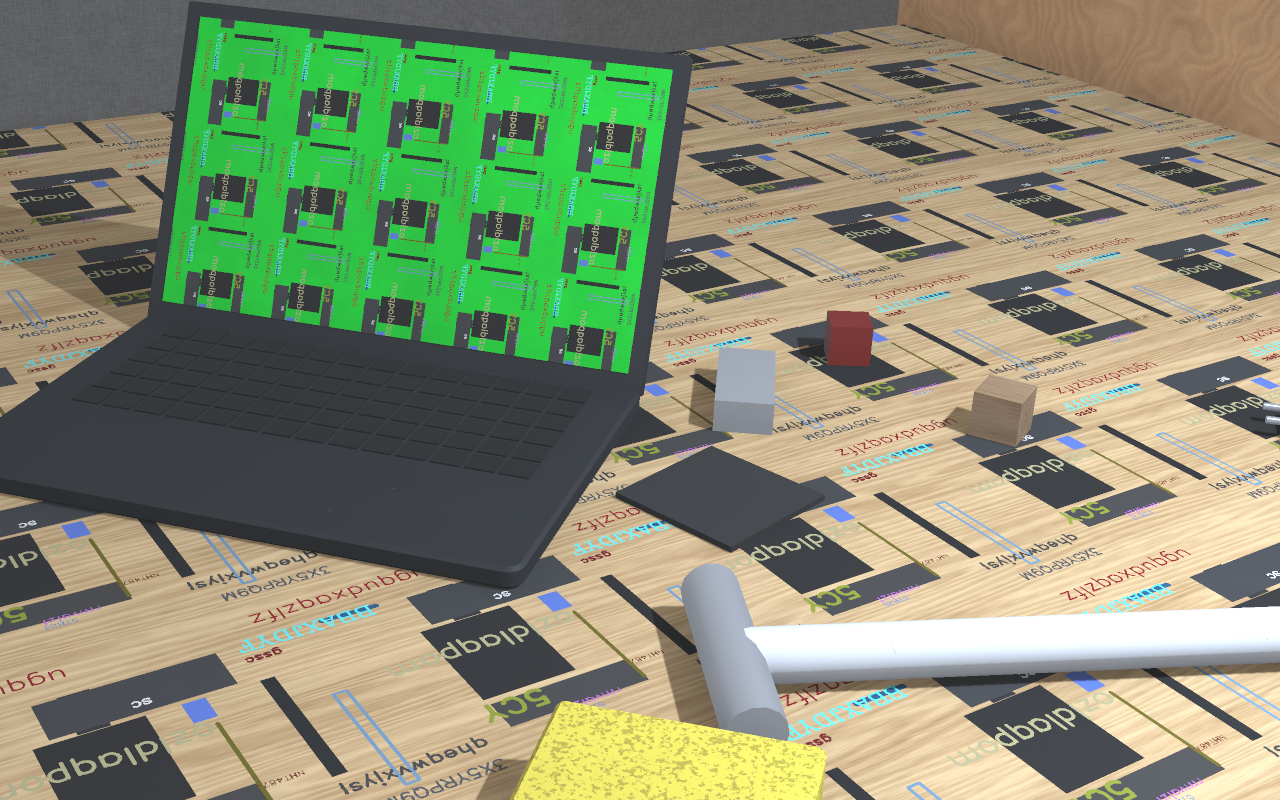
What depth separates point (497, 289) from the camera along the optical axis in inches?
38.51

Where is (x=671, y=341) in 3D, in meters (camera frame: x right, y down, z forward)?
(0.020, -0.037, 1.058)

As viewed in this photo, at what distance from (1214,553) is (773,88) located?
878mm

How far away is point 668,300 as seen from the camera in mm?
1119

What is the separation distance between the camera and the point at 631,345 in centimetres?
96.0

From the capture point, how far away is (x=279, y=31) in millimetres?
1008

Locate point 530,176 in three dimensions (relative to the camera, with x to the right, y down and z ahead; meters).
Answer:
(-0.063, -0.129, 0.973)

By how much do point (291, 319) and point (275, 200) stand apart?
7.2cm

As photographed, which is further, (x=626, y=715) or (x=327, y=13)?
(x=327, y=13)

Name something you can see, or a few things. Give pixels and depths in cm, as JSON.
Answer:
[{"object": "cube", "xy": [848, 338], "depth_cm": 102.8}]

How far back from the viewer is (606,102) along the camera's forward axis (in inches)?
37.86

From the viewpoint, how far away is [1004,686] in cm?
73.2

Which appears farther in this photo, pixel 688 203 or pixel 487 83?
pixel 688 203

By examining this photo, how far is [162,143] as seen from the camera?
1382 mm

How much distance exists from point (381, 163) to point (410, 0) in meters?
3.083

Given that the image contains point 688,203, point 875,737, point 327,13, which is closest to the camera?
point 875,737

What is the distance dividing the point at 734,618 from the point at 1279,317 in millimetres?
590

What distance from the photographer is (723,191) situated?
52.42 inches
